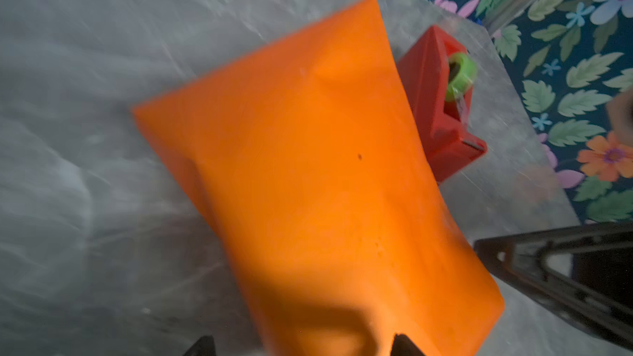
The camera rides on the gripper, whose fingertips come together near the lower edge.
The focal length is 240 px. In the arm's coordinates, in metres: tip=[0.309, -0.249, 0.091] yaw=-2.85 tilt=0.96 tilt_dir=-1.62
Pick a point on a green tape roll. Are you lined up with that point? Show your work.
Green tape roll: pixel (462, 65)
Where the gripper would land if lowered vertically: (300, 345)
Offset right in the image ≈ 0.173 m
Offset up in the image ≈ 0.238 m
Image right, in the arm's axes = (cos(yaw), sin(yaw)) = (cos(-2.85), sin(-2.85)) = (-0.958, -0.287)
Image up, in the arm's axes = (-sin(yaw), cos(yaw)) = (0.287, -0.958)
Move = offset right * image right + offset up * image up = 0.173 * (-0.958, -0.287) + 0.238 * (0.287, -0.958) = (-0.097, -0.278) m
Goal = tip + move = (0.309, -0.249) + (-0.097, -0.278) = (0.212, -0.527) m
Length of the move = sqrt((-0.097)^2 + (-0.278)^2) = 0.294 m
Lined up (within 0.02 m)? 0.294 >= 0.02, so no
